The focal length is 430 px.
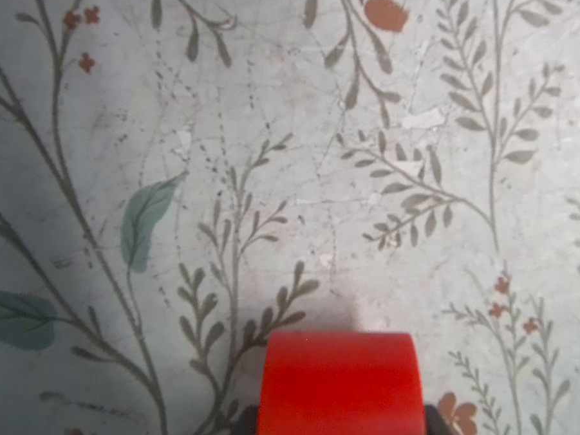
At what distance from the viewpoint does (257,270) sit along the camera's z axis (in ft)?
0.378

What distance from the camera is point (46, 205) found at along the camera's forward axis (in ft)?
0.386

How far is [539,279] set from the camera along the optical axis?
0.108 m

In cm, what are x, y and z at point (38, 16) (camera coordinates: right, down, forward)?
(-6.0, -4.6, 10.9)

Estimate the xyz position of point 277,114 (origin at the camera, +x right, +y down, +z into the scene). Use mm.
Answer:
(-3, -24, 107)

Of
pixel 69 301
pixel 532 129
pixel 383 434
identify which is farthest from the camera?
pixel 69 301

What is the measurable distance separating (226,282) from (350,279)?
32 millimetres

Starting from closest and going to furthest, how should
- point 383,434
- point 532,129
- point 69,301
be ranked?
point 383,434 < point 532,129 < point 69,301

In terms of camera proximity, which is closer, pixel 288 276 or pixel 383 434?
pixel 383 434

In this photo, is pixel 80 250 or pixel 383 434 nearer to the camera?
pixel 383 434

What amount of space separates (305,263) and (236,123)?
0.038m

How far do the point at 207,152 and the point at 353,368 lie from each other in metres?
0.060

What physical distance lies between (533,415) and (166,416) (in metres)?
0.099

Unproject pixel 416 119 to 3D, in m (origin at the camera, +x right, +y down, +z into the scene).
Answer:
(0.032, -0.023, 0.104)

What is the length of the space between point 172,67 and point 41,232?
52 mm

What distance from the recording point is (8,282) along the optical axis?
12.2 cm

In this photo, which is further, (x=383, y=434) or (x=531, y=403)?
(x=531, y=403)

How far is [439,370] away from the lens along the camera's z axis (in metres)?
0.115

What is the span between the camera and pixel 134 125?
11.2 centimetres

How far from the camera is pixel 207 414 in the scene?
0.406 feet

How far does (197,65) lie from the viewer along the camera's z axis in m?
0.107

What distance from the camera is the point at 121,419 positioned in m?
0.126
